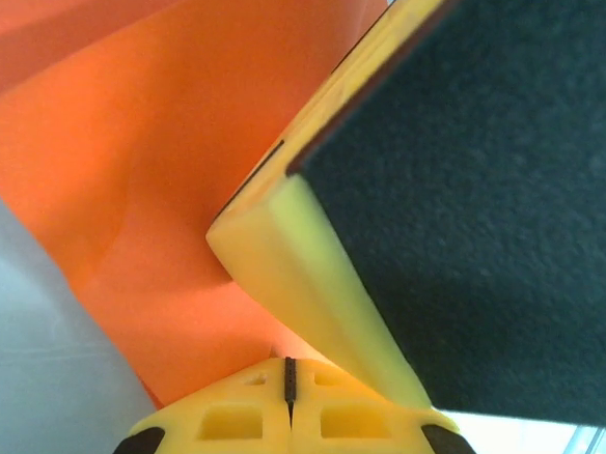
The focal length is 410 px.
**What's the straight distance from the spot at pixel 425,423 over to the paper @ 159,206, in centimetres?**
5.8 cm

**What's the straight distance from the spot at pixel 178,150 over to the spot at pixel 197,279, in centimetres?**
2.5 cm

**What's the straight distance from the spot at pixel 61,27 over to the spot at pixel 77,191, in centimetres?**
2.6 cm

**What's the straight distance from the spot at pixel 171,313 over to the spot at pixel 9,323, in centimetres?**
2.6 cm

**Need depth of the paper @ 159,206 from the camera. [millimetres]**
74 mm

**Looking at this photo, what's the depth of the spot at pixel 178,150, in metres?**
0.076 m

